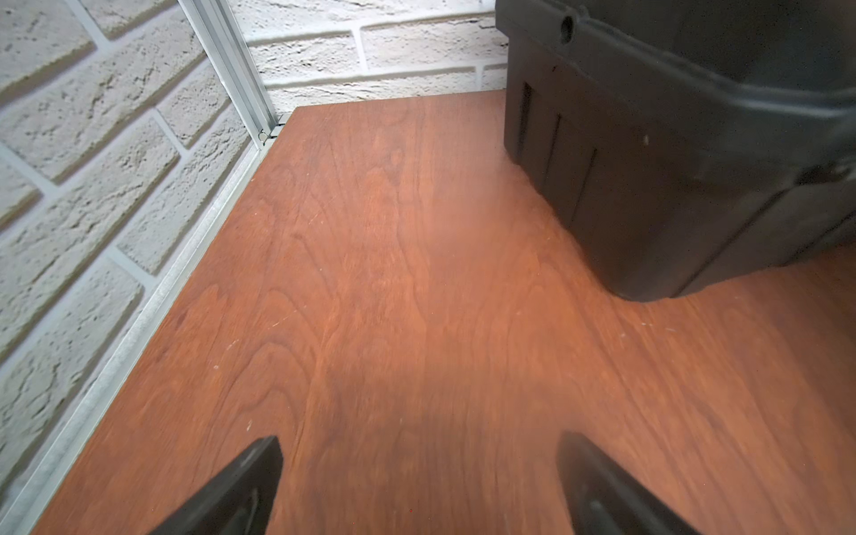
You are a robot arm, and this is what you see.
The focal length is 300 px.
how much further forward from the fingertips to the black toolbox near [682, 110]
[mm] Approximately 54 mm.
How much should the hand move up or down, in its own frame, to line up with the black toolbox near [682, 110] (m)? 0.089 m up.
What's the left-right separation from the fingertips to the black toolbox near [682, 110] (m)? 0.090 m right.
